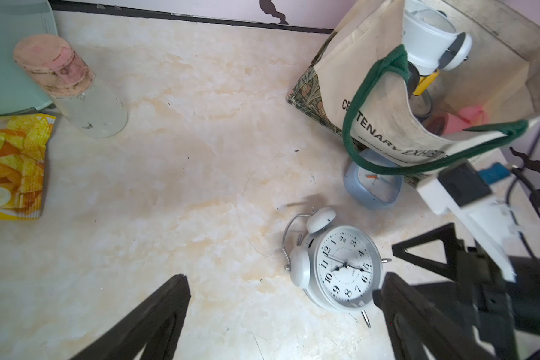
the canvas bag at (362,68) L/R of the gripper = Right.
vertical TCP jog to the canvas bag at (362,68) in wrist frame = Up: 3.3 inches.
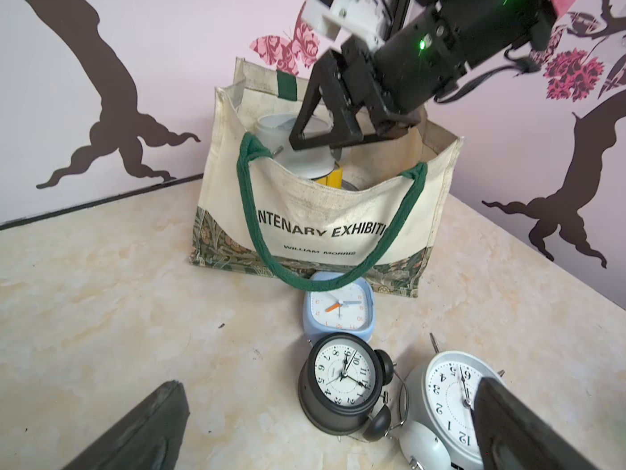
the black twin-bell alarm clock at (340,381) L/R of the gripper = Right.
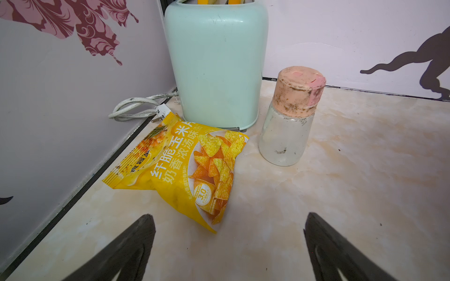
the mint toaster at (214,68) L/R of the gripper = Left.
